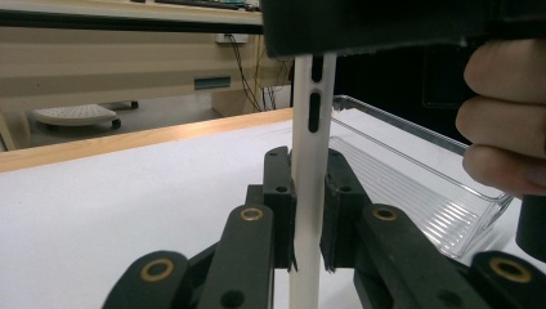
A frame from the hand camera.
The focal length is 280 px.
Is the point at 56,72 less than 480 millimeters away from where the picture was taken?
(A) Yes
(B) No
(B) No
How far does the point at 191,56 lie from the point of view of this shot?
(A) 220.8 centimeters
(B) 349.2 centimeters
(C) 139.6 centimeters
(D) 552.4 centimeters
(C) 139.6 centimeters
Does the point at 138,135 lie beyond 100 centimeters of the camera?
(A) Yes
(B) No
(B) No
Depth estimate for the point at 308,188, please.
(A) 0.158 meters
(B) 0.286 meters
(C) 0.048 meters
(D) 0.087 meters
(D) 0.087 meters
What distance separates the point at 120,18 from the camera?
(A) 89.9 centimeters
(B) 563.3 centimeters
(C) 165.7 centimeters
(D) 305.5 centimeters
(A) 89.9 centimeters
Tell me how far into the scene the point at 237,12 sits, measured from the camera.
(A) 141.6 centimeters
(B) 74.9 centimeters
(A) 141.6 centimeters
